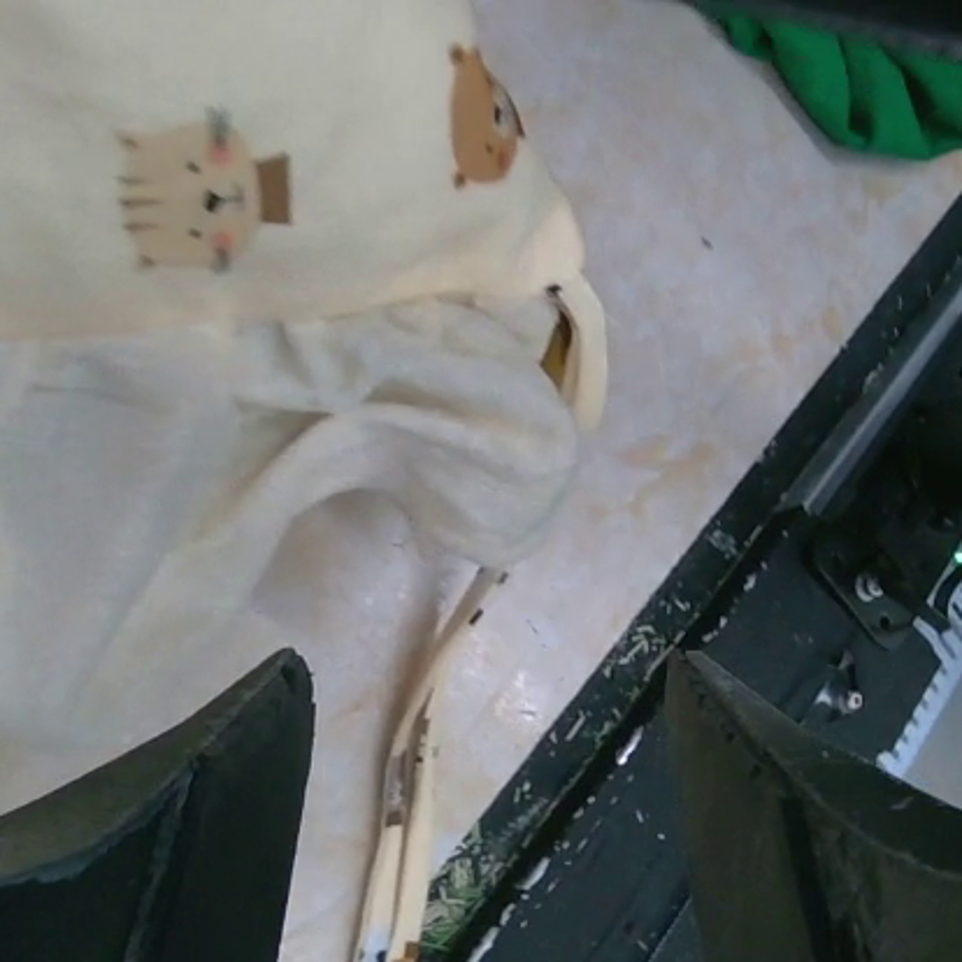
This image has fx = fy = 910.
- Give me the side offset to the cream strap at (393, 905), measured from the fingertips.
- 3.4 cm to the left
- tcp to the cream strap at (393, 905) along the approach axis, how far
- Approximately 3.1 cm
